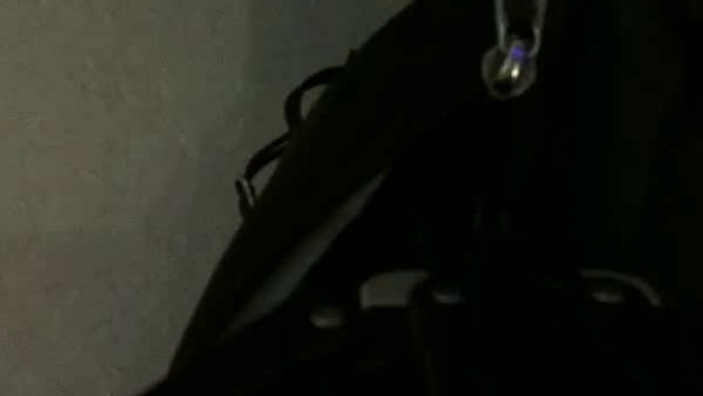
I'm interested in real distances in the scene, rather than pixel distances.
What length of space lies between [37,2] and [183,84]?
0.204 feet

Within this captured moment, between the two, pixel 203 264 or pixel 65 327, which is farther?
pixel 203 264

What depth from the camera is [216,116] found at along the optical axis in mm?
329

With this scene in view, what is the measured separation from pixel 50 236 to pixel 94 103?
6.0 cm

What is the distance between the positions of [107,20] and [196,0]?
43 millimetres

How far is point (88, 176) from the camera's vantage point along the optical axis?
28.8cm

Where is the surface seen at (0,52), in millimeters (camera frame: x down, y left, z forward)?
(-52, 124, 301)

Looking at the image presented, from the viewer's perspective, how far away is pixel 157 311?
0.887 feet

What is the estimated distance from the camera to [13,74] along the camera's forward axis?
298 mm

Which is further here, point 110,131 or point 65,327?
point 110,131

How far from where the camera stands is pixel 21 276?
257 mm

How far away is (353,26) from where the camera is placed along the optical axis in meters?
0.399

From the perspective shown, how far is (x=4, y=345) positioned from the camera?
0.242 meters

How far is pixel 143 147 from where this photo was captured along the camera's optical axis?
11.98 inches

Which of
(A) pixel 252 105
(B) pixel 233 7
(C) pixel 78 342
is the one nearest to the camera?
(C) pixel 78 342

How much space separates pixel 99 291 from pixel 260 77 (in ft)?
0.409

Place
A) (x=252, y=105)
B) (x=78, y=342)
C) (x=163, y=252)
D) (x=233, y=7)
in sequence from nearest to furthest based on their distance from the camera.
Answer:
(x=78, y=342)
(x=163, y=252)
(x=252, y=105)
(x=233, y=7)

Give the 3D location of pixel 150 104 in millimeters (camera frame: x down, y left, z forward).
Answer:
(-35, 75, 318)

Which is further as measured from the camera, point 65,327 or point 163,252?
point 163,252

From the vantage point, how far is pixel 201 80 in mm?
336

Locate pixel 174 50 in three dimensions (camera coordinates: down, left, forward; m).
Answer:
(-0.059, 0.070, 0.340)

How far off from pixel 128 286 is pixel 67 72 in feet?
0.292

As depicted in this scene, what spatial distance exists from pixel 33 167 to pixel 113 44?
6.9 centimetres
